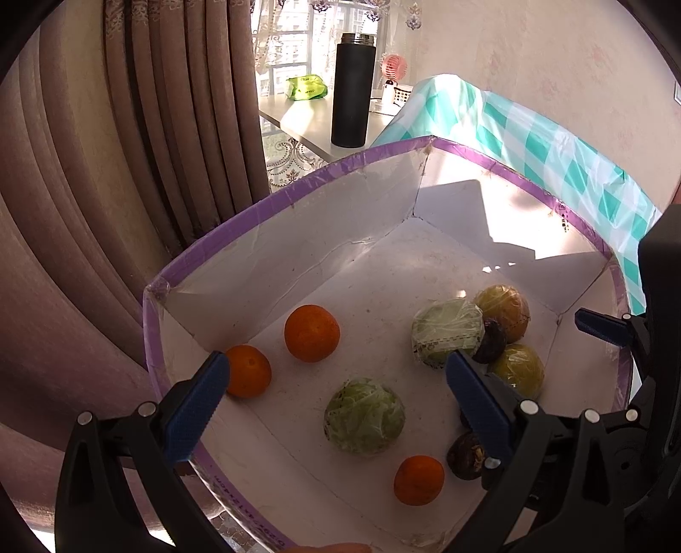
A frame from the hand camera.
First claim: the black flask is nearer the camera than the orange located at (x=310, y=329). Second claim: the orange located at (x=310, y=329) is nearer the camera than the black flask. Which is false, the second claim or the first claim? the first claim
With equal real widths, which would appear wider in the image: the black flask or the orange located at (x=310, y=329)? the orange
